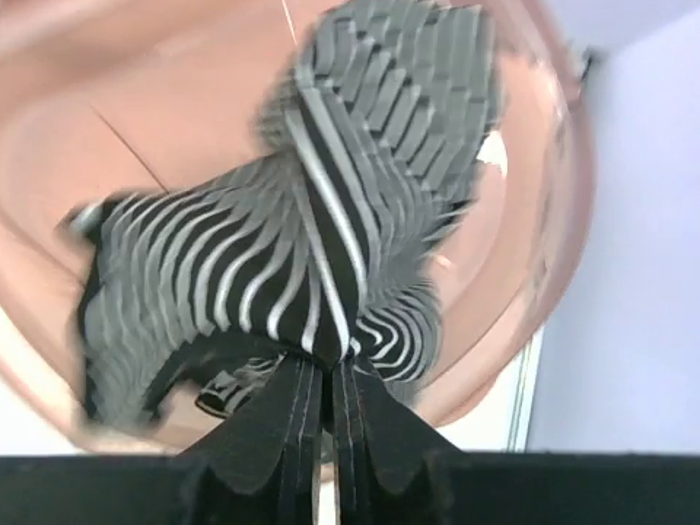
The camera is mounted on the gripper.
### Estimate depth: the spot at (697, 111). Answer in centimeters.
48

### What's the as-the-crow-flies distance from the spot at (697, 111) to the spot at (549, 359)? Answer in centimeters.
25

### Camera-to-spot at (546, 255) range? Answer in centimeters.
42

